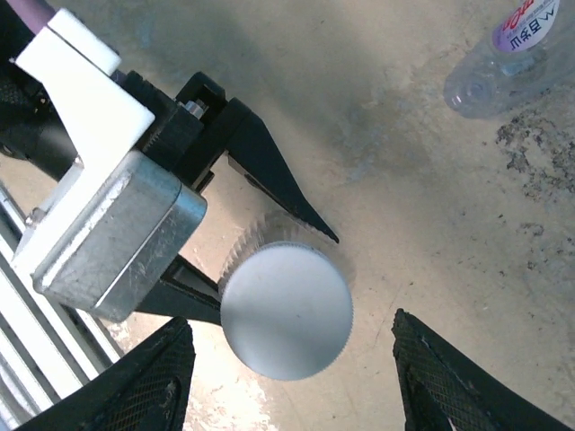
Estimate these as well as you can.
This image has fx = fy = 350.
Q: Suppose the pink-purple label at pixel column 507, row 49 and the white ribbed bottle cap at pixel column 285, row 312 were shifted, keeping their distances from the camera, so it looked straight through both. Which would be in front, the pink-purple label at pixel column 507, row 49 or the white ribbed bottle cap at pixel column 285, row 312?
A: The white ribbed bottle cap
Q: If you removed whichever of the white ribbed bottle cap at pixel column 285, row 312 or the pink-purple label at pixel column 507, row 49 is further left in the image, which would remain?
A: The pink-purple label
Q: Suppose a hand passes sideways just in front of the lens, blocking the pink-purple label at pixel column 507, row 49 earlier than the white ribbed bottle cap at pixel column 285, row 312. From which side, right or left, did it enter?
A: Right
